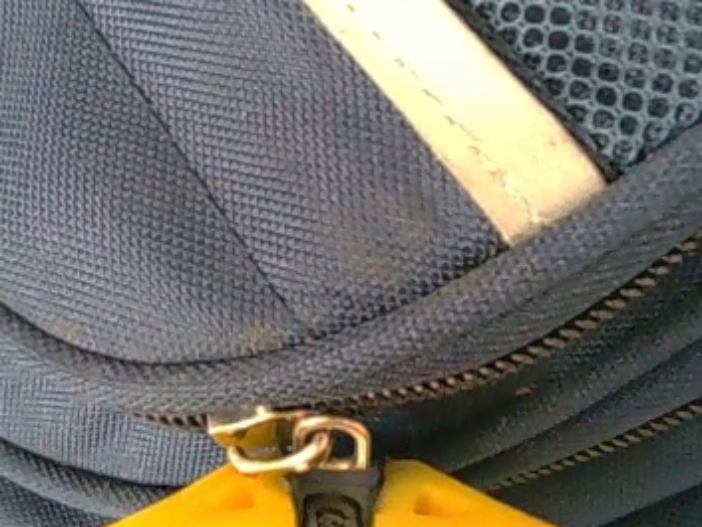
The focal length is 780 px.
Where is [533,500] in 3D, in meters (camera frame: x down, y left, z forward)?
(0.033, -0.025, 0.110)

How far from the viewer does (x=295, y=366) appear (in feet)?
0.264

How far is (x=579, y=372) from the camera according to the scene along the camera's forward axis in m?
0.090

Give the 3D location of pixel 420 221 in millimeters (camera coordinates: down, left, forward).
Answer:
(-4, -7, 76)

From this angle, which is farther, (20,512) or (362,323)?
(20,512)

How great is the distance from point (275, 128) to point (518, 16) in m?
0.027

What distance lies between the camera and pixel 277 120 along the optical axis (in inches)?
3.17

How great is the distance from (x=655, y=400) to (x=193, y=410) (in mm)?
55

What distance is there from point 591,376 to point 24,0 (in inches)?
3.12

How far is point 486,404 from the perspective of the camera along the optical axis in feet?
0.303

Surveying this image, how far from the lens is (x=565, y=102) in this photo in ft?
0.242

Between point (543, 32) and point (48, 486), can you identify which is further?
point (48, 486)

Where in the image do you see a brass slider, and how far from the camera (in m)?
(291, 440), 0.086 m

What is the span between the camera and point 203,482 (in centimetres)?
8.4

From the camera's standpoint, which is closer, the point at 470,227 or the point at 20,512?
the point at 470,227

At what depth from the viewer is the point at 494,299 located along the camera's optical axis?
0.075m

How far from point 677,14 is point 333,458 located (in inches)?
2.23

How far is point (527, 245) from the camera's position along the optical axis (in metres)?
0.074
